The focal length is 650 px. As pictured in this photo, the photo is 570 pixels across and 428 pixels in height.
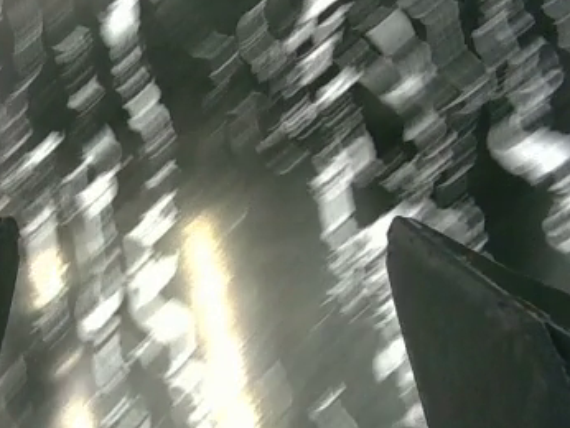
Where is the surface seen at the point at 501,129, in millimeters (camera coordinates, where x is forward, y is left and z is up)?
(328, -105, 42)

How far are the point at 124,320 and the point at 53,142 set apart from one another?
0.119 m

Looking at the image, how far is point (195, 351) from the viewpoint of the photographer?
0.381m

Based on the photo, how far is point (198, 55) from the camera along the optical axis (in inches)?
14.18

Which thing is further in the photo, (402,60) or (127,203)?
(127,203)

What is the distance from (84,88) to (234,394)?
20.2 cm

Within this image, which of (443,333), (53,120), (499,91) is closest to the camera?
(443,333)

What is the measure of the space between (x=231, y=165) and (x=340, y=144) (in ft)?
0.203

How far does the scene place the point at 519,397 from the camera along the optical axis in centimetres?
9.5

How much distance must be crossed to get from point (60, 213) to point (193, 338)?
0.373ft

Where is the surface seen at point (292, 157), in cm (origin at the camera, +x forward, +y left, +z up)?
(35.4, -0.3, 3.1)

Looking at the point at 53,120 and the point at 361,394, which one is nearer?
the point at 361,394

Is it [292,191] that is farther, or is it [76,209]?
[76,209]

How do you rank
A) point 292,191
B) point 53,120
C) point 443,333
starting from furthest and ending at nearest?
point 53,120, point 292,191, point 443,333

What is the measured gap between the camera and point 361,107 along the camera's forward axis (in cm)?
34.2

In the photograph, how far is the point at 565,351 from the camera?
8.4cm

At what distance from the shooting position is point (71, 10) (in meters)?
0.377

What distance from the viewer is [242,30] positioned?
352 mm

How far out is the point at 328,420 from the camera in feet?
1.201

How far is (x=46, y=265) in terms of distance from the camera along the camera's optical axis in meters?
0.399

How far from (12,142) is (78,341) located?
13.4cm

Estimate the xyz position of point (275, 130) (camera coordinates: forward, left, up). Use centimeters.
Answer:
(35.4, 0.5, 4.6)

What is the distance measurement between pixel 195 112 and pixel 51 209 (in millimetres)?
114
